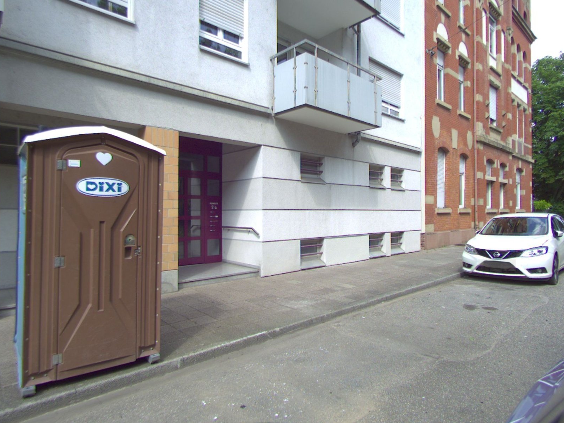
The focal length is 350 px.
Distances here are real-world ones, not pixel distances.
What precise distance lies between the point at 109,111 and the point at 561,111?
40949 millimetres

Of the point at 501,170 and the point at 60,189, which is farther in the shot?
the point at 501,170

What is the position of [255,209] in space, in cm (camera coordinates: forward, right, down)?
(785, -61, -5)

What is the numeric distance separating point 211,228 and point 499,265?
21.3 ft

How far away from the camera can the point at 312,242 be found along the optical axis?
9006 millimetres

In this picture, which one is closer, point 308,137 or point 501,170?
point 308,137

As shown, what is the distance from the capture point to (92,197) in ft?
9.94

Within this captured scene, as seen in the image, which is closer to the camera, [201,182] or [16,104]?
[16,104]

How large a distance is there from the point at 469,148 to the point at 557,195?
3213 centimetres

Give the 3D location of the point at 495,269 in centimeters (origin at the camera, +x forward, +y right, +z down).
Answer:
(803, 477, 125)

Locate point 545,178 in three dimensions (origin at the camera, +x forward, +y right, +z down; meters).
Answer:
(40.21, 29.28, -3.49)

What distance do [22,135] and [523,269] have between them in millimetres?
9883

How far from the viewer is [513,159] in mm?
19955

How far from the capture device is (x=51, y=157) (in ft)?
9.26

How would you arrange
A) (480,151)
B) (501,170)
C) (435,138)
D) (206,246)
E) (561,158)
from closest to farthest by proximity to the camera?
1. (206,246)
2. (435,138)
3. (480,151)
4. (501,170)
5. (561,158)

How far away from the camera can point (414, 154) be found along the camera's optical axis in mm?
12510

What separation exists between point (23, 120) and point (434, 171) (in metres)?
12.9

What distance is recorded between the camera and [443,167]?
14.6 m

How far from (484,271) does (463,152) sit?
31.7 ft

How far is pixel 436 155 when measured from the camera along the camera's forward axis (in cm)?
1356

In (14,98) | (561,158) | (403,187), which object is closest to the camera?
(14,98)

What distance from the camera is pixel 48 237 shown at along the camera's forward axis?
2822mm

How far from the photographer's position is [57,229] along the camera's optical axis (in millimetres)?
2864
